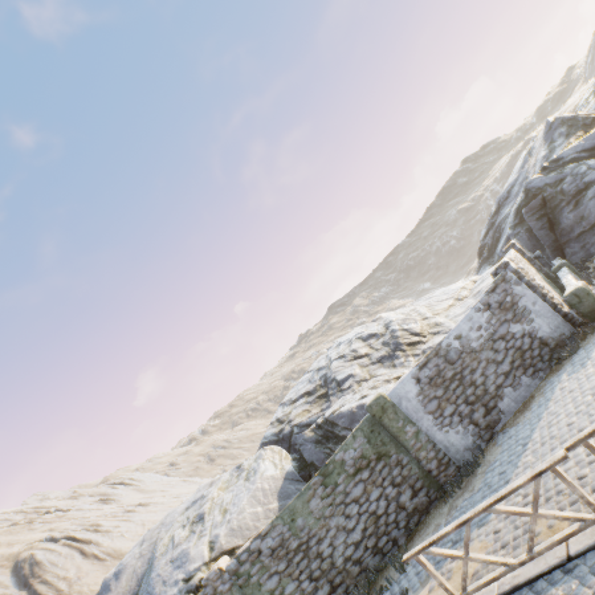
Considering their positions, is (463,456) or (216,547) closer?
(463,456)

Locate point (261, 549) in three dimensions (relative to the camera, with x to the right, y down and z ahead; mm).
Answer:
(-903, 6819, 11455)

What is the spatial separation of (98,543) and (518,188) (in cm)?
4370

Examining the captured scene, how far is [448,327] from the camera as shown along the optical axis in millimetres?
18663

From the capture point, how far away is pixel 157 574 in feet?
46.1

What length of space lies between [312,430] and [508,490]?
1032cm

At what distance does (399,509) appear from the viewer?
37.3 feet

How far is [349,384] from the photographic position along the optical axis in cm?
1937

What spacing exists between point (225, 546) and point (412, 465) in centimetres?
637

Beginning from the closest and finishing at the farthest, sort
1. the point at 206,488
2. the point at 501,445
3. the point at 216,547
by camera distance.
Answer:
1. the point at 501,445
2. the point at 216,547
3. the point at 206,488

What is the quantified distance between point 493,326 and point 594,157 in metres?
12.8

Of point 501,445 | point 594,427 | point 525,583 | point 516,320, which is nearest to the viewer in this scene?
point 594,427

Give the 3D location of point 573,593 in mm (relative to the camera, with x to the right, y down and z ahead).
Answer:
(3651, 3912, 5143)

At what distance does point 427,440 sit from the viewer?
38.0 ft

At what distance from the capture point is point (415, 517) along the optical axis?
11276 millimetres

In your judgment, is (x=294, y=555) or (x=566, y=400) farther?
(x=294, y=555)

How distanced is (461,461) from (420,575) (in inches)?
139

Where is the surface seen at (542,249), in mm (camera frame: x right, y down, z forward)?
(13290, -2553, 21633)

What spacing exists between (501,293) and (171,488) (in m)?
71.2

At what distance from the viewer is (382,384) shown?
51.7 ft

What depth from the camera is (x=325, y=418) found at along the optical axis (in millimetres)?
15444

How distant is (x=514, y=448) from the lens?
9.86 meters

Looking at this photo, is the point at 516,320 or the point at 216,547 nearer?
the point at 516,320
